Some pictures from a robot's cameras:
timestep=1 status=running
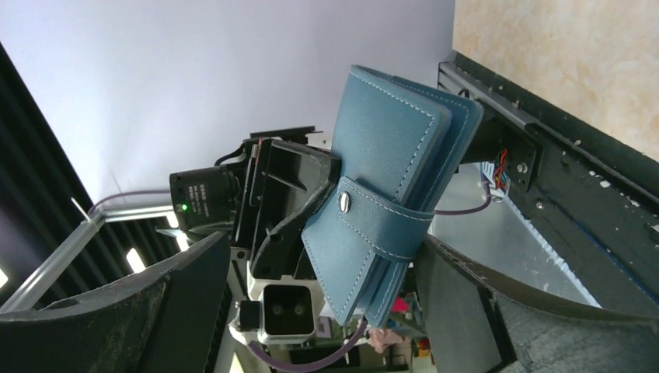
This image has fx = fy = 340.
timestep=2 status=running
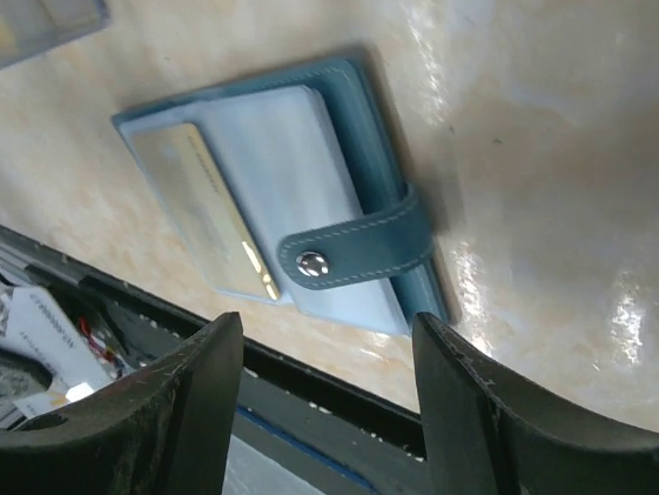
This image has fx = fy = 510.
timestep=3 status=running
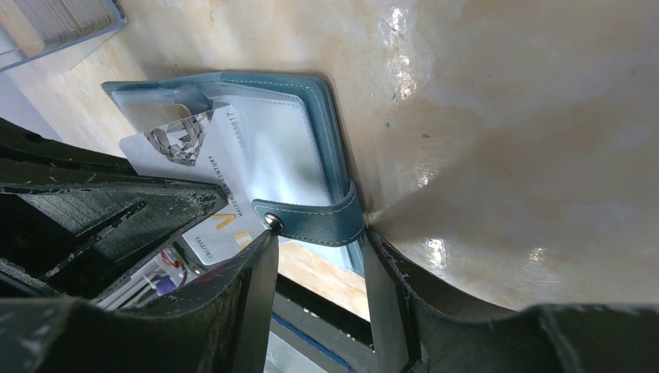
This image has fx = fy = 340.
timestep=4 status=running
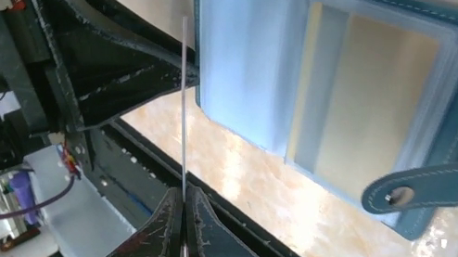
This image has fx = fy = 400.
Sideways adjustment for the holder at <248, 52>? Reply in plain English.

Estimate: 3.2 centimetres to the right.

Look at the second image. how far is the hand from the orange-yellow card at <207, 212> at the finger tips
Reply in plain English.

9.8 centimetres in a straight line.

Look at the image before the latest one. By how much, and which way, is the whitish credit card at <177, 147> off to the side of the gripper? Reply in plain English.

My estimate is 6.3 centimetres to the left.

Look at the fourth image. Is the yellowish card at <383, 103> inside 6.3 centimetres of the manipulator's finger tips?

No.

